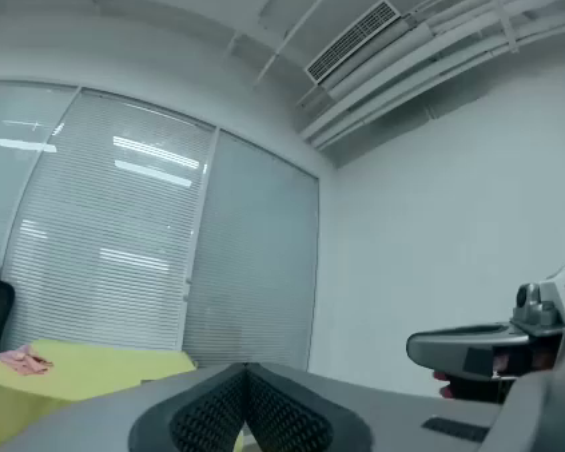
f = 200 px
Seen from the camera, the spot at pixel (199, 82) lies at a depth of 1.507 m.
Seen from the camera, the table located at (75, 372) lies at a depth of 0.328 m.
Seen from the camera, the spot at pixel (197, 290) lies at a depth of 1.063 m.
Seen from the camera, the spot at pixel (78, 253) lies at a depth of 0.698 m.
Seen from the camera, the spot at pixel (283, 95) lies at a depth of 2.149 m.
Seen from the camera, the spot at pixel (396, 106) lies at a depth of 1.616 m.
